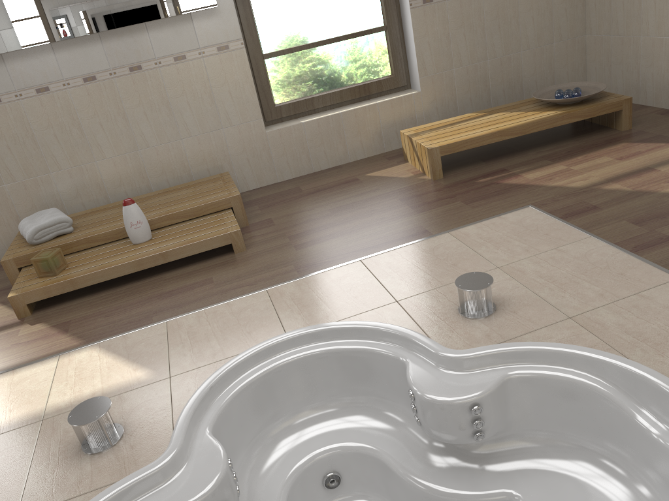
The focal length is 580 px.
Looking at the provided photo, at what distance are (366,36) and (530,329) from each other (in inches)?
120

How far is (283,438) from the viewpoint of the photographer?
2.42m

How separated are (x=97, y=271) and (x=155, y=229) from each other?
0.54 metres

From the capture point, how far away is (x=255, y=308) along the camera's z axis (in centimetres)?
272

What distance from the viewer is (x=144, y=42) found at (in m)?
3.86

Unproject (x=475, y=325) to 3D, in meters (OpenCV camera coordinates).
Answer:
(0.55, 0.29, 2.25)

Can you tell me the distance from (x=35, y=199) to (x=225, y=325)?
221cm

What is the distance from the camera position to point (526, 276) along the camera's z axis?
2.50 m

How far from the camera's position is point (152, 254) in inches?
127

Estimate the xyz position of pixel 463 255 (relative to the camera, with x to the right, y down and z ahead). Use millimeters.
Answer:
(622, 24, 2792)

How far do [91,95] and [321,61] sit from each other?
1673mm

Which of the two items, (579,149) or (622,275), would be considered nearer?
(622,275)

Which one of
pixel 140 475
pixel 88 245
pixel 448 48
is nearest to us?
pixel 140 475

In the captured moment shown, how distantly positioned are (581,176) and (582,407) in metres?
1.81

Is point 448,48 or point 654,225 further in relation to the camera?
point 448,48

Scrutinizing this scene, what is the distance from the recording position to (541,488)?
199cm

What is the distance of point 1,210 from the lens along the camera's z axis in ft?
13.0

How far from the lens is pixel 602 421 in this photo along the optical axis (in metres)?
1.95

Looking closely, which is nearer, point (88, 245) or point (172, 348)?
point (172, 348)

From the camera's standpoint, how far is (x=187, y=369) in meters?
2.37

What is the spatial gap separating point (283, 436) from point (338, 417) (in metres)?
0.24

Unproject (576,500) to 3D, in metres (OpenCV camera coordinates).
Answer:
(0.80, 0.83, 1.93)

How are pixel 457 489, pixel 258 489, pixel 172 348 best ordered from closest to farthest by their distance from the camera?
pixel 457 489 → pixel 258 489 → pixel 172 348
